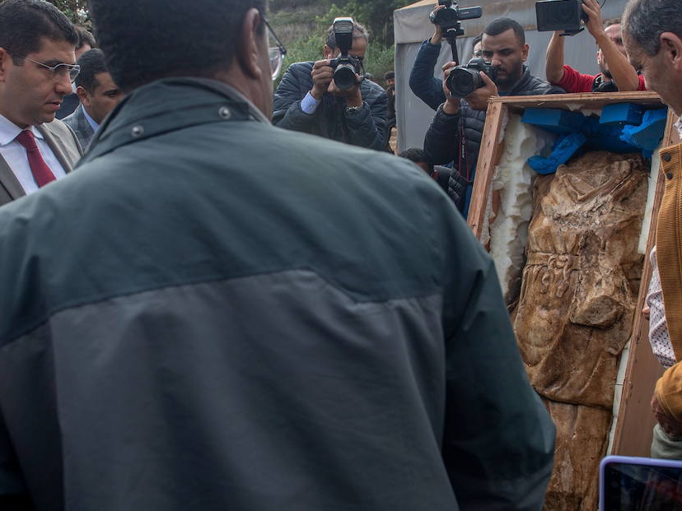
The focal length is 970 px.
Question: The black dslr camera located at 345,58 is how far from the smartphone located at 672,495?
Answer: 190.5 centimeters

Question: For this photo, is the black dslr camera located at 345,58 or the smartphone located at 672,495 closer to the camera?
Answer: the smartphone

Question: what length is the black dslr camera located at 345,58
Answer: 20.5 centimeters

